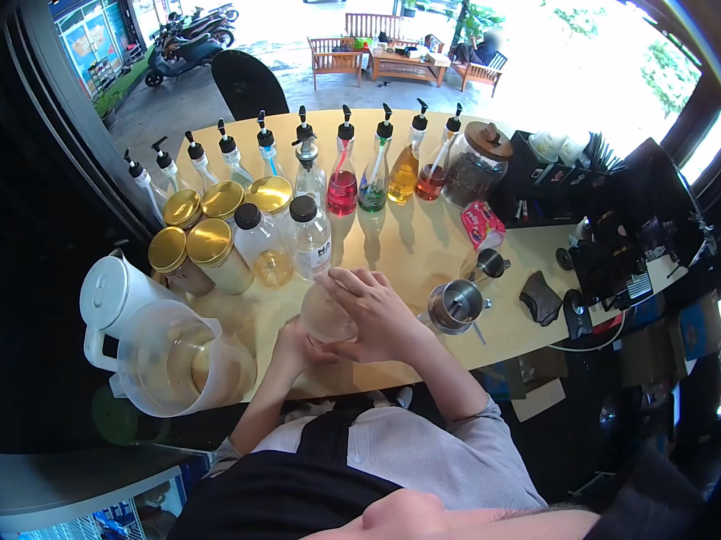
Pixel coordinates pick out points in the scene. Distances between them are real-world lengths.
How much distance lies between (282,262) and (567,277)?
0.792m

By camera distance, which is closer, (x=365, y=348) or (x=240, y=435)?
(x=365, y=348)

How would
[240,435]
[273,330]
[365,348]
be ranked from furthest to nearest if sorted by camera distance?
[273,330] → [240,435] → [365,348]

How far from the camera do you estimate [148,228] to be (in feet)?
1.695

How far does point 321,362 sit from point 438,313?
21.8 centimetres

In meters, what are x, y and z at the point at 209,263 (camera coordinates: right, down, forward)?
(-0.255, -0.013, 0.421)

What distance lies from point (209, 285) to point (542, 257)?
2.841ft

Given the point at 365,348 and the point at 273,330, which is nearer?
the point at 365,348

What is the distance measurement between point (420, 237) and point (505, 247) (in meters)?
0.238

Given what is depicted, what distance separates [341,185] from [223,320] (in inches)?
15.05

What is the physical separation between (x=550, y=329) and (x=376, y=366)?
0.486 meters

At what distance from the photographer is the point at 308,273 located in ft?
1.682

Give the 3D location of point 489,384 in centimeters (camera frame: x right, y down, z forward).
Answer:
(74.2, 64.0, 135.5)

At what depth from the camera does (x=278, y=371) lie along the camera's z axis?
43.1cm

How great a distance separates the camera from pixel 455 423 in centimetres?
38.4

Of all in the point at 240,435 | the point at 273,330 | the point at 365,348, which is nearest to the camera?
the point at 365,348

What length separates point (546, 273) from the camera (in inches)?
25.35

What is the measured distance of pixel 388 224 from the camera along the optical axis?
0.663 meters

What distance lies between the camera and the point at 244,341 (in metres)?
0.523

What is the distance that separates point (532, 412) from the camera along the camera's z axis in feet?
3.733

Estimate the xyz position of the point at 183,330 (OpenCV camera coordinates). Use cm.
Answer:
(-30.6, 10.5, 40.2)

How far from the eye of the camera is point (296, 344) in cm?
44.6
